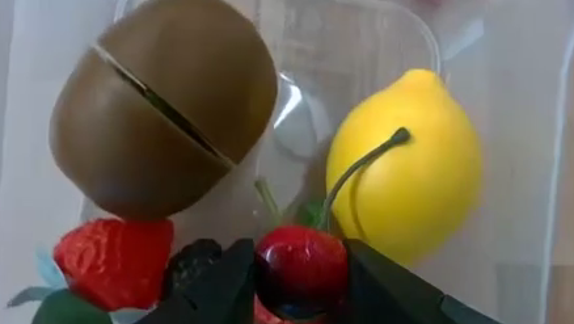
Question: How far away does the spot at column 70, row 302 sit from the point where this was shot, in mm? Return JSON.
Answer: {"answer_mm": 106}

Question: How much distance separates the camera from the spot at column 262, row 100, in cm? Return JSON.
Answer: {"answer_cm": 11.7}

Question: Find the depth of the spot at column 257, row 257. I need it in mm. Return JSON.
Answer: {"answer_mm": 99}

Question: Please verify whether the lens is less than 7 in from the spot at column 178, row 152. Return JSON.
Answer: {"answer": true}

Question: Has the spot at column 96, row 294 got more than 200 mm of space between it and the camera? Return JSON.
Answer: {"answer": false}

